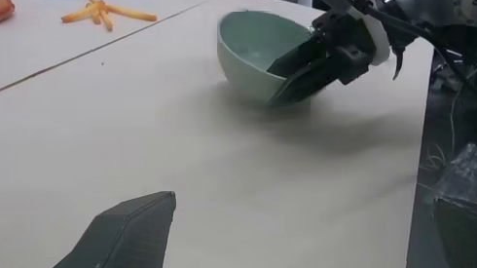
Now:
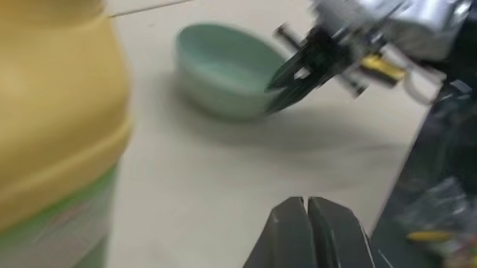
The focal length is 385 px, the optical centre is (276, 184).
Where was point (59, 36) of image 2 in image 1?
out of view
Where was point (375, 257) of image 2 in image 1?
on the gripper
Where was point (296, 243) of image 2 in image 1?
on the gripper
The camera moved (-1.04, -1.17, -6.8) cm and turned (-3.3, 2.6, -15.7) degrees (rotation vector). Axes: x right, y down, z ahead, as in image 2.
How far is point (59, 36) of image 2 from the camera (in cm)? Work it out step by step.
Match in image 1: out of view, so can't triangulate
Depth by eye ~ 10.2 cm
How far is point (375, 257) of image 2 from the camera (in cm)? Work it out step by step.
Match in image 1: it moves with the camera, so can't triangulate
Depth by eye ~ 7.1 cm
